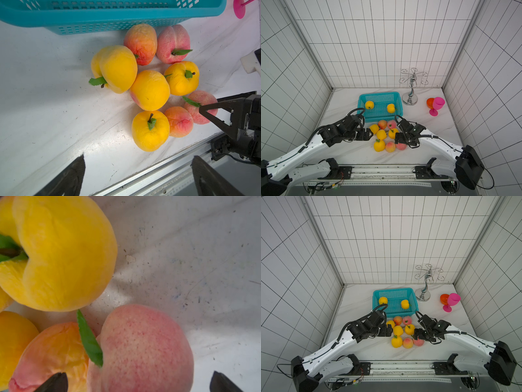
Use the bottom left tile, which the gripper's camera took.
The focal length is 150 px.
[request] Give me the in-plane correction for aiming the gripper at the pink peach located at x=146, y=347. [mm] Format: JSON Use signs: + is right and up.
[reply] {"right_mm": 3, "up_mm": 28}
